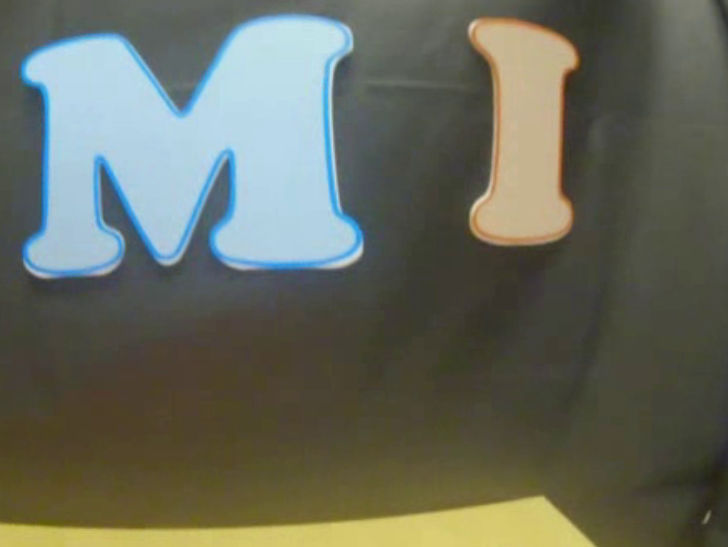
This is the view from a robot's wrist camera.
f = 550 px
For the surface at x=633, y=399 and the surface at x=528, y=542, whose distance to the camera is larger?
surface at x=633, y=399
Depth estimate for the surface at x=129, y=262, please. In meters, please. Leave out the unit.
0.522
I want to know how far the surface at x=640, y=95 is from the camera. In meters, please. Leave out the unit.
0.635
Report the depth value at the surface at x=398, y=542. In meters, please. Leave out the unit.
0.559
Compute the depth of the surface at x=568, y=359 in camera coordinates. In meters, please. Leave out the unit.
0.657
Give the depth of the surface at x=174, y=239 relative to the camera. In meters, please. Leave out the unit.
0.527
